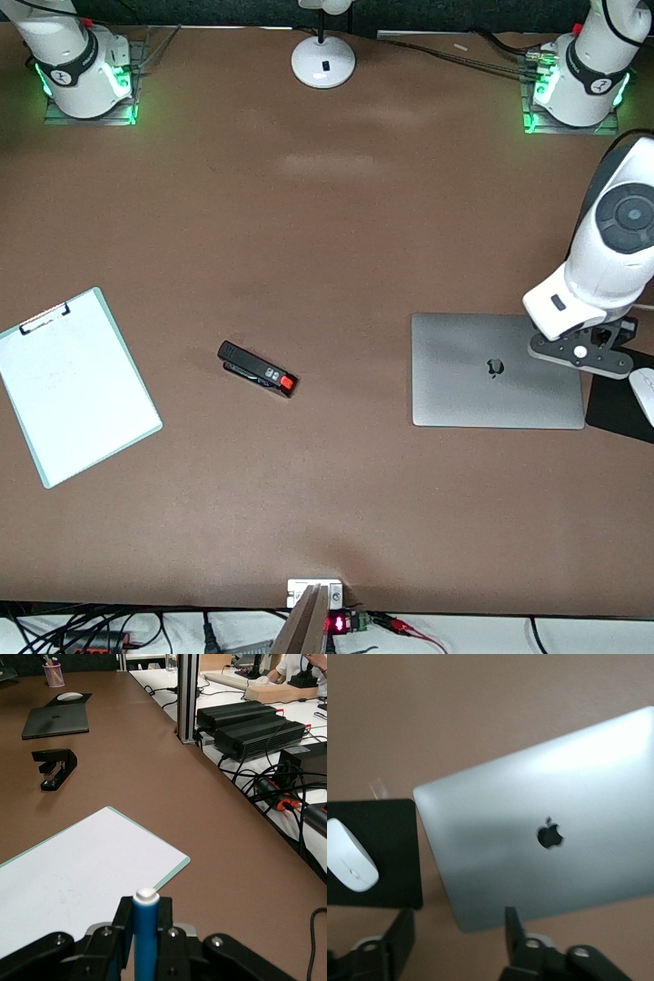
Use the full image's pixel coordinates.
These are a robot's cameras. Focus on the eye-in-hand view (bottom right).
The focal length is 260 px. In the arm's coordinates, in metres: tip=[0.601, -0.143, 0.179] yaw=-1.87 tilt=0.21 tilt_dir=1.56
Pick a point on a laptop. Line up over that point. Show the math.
Laptop: at (556, 824)
Spot straight below the gripper: (496, 848)
Error right in the image ~ 0.074 m
Error up in the image ~ 0.031 m
Image right, in the arm's axes = (cos(yaw), sin(yaw)) = (cos(-1.87), sin(-1.87)) = (-0.295, -0.956)
Image up, in the arm's axes = (-sin(yaw), cos(yaw)) = (0.956, -0.295)
Move = error right * image right + error up * image up = 0.074 * (-0.295, -0.956) + 0.031 * (0.956, -0.295) = (0.008, -0.080) m
Target = tip + move = (0.601, -0.143) + (0.008, -0.080) = (0.609, -0.223) m
Distance to move = sqrt(0.008**2 + (-0.080)**2) = 0.080 m
Lined up before the move (within 0.02 m)? 0.080 >= 0.02, so no
